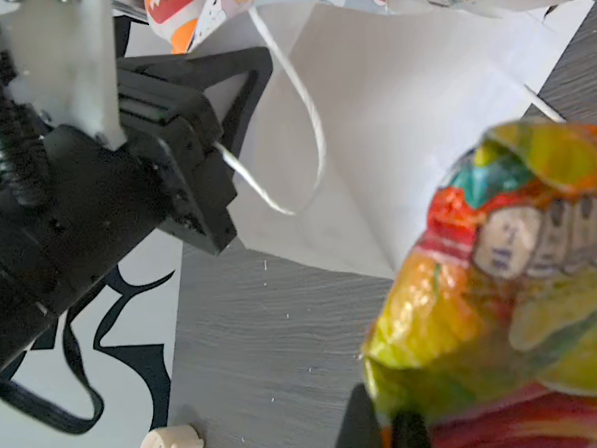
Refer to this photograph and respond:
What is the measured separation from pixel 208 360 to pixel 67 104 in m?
0.469

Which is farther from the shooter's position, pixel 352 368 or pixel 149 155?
pixel 352 368

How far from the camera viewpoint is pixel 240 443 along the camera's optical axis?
56.0cm

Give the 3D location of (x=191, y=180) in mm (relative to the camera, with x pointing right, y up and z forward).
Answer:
(-41, 18, 222)

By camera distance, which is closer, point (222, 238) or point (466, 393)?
point (466, 393)

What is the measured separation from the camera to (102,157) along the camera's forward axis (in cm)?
22.1

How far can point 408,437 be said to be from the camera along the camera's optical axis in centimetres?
8.2

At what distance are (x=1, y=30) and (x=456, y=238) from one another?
183 millimetres

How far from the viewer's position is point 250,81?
28.0 cm

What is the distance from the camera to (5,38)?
7.82 inches

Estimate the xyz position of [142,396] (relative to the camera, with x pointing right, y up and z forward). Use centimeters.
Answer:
(-19.9, -21.3, 79.9)

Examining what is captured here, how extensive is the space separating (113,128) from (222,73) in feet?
0.213

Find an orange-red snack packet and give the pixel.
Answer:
(545, 287)

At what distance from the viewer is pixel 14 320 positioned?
20.9 cm

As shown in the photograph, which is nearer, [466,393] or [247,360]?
[466,393]

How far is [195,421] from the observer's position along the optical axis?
2.176 feet

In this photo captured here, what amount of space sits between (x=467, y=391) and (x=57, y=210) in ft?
0.567

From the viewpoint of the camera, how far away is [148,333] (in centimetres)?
80.7
